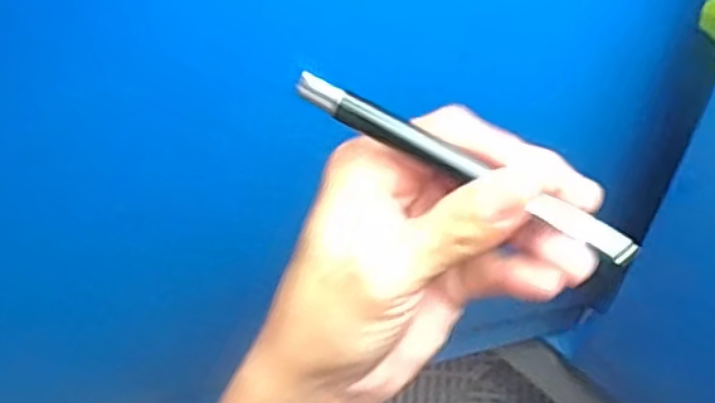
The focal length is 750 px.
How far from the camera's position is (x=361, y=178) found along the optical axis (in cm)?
25.9

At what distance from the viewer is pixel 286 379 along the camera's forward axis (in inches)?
10.32

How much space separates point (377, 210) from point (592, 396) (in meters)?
0.55

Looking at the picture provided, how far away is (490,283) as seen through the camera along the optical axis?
0.834 ft

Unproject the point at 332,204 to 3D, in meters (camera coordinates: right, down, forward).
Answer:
(-0.009, 0.001, 0.259)

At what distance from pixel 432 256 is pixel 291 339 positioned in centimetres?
5.9

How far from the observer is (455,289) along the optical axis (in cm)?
27.4

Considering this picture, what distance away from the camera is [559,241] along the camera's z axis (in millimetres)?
237

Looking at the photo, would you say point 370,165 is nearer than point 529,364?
Yes

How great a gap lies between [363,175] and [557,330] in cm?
51.2

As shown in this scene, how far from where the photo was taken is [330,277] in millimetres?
245

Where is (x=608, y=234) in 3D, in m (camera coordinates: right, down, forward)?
(0.079, 0.011, 0.236)

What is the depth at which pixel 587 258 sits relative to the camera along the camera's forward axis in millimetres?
234

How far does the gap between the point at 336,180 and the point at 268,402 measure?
83 millimetres

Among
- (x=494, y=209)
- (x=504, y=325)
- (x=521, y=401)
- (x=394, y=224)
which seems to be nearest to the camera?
(x=494, y=209)

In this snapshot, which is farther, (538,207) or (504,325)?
(504,325)

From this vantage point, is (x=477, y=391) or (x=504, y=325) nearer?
(x=504, y=325)

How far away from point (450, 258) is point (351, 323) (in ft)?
0.13

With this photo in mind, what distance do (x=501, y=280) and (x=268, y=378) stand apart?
8.9 cm

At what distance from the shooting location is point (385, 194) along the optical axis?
10.15 inches

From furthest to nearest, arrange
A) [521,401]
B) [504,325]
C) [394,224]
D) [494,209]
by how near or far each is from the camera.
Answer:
[521,401] > [504,325] > [394,224] > [494,209]

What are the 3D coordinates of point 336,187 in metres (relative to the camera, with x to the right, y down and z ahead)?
(-0.007, -0.005, 0.262)

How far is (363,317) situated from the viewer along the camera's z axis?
0.789 feet
